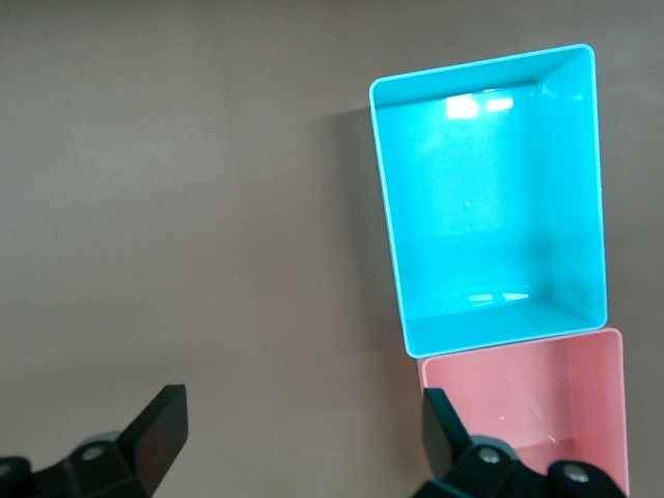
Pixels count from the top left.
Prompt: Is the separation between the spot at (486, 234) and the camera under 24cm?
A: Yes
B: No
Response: B: No

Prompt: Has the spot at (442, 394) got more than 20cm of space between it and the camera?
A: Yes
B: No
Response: B: No

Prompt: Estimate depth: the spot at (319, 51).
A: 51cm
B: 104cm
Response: A: 51cm

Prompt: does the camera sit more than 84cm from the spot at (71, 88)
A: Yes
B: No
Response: B: No

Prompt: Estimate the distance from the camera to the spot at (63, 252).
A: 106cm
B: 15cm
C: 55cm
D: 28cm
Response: C: 55cm

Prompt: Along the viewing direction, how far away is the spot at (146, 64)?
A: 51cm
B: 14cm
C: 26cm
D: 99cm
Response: A: 51cm

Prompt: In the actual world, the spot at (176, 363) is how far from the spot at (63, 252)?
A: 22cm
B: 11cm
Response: A: 22cm

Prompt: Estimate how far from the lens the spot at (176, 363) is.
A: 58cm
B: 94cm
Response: A: 58cm

